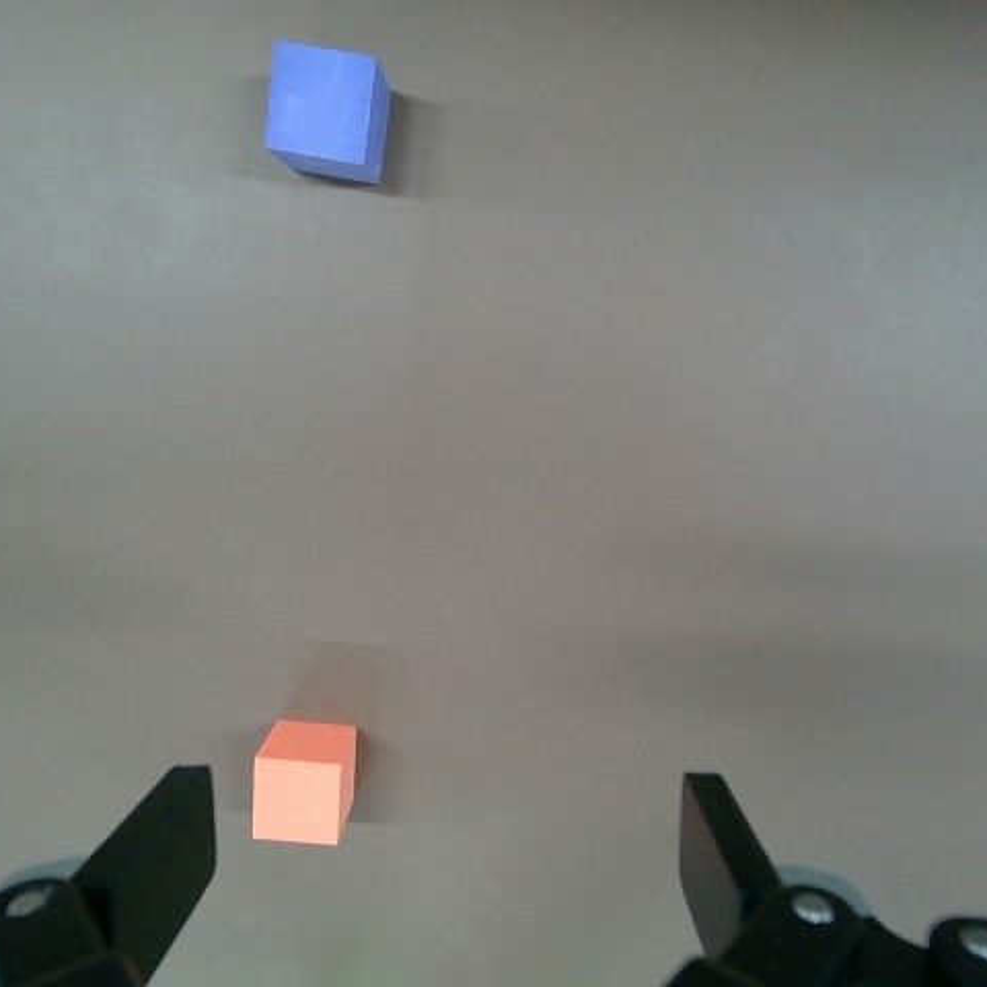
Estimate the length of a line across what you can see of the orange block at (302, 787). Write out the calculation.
Physical size ≈ 8.2 cm
Opposite edges: (298, 841), (308, 723)
Size in pixels = √((308 − 298)² + (841 − 723)²) = 118 px
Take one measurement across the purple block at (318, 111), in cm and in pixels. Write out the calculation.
Physical size ≈ 7.2 cm
Opposite edges: (268, 103), (388, 123)
Size in pixels = √((388 − 268)² + (123 − 103)²) = 122 px
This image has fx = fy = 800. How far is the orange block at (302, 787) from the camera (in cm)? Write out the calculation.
Depth = focal length × physical size / size in pixels = 800 × 8.2 / 118 = 55.6 cm
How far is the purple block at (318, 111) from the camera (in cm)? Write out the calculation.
Depth = focal length × physical size / size in pixels = 800 × 7.2 / 122 = 47.2 cm
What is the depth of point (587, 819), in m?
0.617
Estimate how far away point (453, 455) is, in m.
0.562
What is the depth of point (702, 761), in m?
0.608
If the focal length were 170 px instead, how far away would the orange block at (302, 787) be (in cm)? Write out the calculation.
Depth = focal length × physical size / size in pixels = 170 × 8.2 / 118 = 11.8 cm
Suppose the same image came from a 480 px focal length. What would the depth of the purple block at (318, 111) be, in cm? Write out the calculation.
Depth = focal length × physical size / size in pixels = 480 × 7.2 / 122 = 28.3 cm
